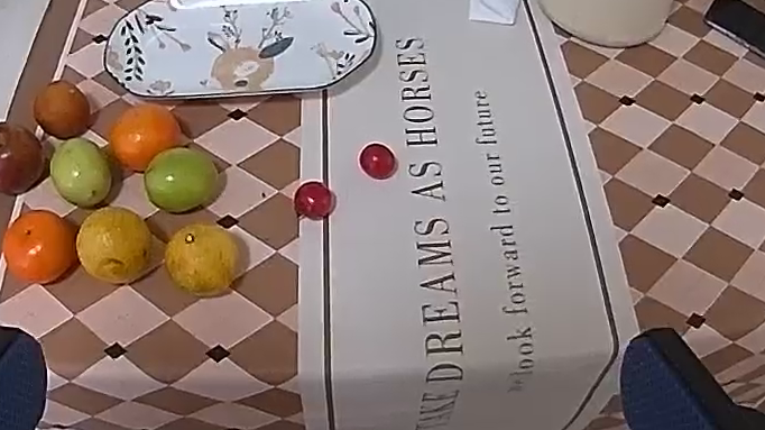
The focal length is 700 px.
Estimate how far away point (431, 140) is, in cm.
64.3
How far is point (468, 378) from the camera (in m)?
0.510
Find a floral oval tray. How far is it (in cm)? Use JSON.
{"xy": [254, 37], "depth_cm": 73.0}
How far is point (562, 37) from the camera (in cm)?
72.7
